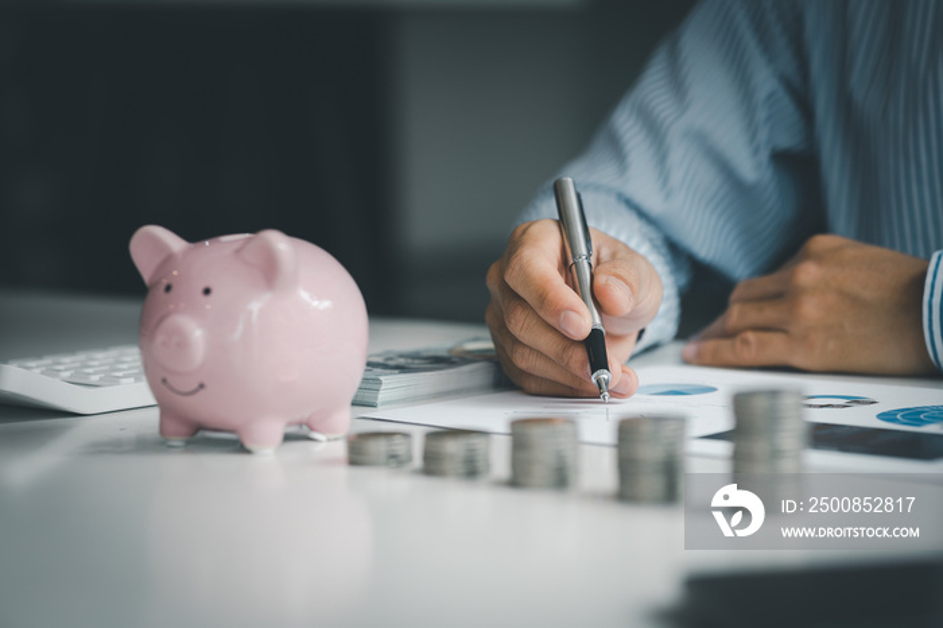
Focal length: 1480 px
the silver pen actual length:
5 inches
depth to the silver pen:
33 inches
camera range to the pink piggy bank:
26 inches
the pink piggy bank width:
4 inches
the pen clip depth value:
34 inches
